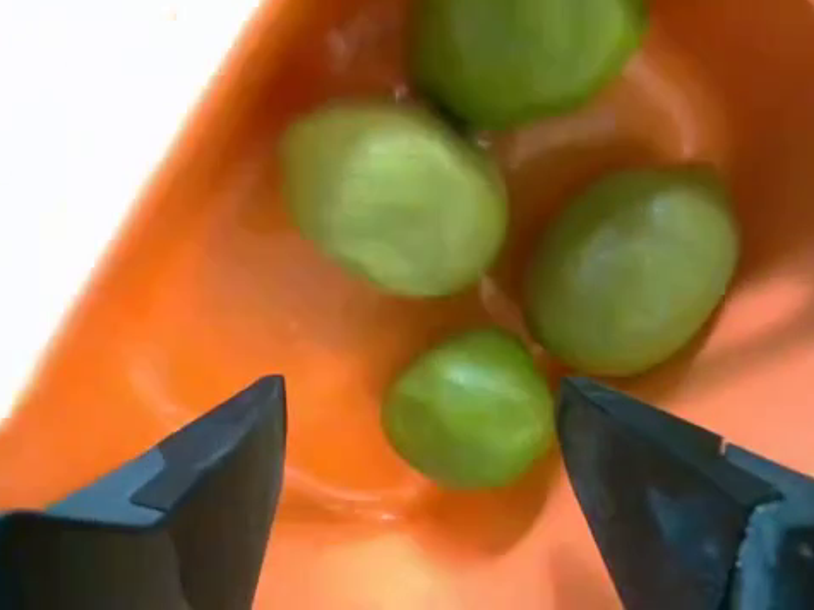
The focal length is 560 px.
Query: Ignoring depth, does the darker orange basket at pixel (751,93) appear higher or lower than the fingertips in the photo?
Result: higher
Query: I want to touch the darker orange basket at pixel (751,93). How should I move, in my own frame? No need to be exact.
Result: right by 8 cm, up by 6 cm, forward by 5 cm
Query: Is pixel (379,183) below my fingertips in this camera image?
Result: no
